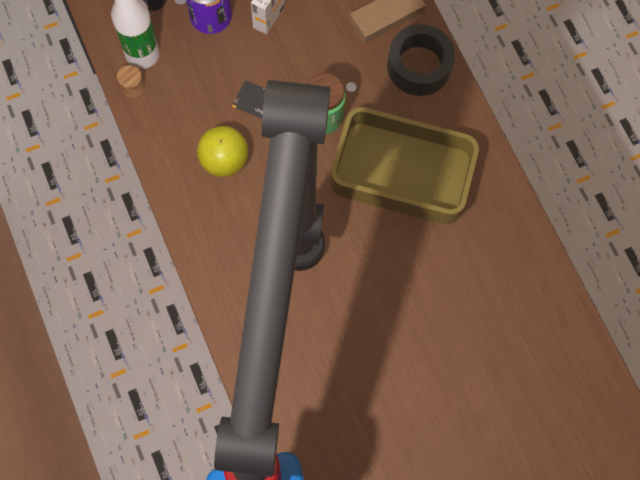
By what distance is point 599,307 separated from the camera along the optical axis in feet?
7.885

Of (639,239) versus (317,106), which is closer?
(317,106)

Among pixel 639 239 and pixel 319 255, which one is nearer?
pixel 319 255

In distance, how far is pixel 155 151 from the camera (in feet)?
5.645

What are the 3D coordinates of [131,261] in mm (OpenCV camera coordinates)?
(-448, 51, 2416)

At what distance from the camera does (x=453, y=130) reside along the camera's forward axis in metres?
1.742

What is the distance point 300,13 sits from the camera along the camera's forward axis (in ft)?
5.918

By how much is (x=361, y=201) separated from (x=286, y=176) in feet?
1.998

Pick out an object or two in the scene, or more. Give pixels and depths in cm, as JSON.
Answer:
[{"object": "box", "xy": [384, 16], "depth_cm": 177.6}]

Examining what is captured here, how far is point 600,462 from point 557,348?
18.7cm

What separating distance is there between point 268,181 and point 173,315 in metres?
1.325

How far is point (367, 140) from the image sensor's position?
1.730m

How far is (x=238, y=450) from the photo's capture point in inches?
45.70

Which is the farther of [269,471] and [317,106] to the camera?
[269,471]

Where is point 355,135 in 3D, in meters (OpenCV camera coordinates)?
(0.060, -0.178, 1.733)

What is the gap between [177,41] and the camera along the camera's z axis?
178.3 centimetres

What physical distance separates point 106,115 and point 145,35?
2.920ft

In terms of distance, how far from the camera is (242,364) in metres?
1.154
